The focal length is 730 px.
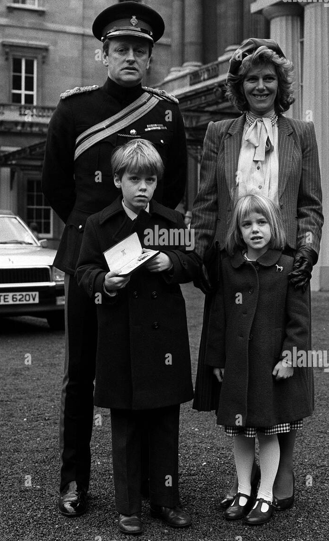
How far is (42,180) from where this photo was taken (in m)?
3.66

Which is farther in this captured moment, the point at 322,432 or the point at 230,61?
the point at 322,432

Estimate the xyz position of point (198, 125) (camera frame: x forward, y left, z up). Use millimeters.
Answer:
(20685, -968, 4133)

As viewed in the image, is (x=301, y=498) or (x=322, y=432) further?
(x=322, y=432)

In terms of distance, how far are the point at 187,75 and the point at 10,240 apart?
2105 cm

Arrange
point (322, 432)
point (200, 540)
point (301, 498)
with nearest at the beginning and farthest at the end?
1. point (200, 540)
2. point (301, 498)
3. point (322, 432)

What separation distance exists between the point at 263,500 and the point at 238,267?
105 centimetres

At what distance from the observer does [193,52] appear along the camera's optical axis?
31.4 m

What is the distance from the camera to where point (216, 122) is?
3665mm

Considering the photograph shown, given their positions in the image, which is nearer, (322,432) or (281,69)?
(281,69)

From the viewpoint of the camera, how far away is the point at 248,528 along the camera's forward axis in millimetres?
3175

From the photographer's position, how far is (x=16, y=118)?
1300 inches

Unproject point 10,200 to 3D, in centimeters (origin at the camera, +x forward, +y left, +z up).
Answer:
(3303, 700, 320)

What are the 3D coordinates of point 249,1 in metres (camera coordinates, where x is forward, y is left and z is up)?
(28.42, -3.34, 10.59)

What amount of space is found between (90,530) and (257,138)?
1937mm

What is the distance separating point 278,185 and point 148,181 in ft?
2.09

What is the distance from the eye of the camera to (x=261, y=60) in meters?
3.38

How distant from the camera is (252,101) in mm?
3441

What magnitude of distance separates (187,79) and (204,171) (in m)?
27.3

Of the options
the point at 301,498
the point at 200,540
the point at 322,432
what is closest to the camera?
the point at 200,540

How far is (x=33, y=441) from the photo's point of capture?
4.68m

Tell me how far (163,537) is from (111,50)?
87.4 inches

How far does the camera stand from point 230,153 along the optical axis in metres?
3.51
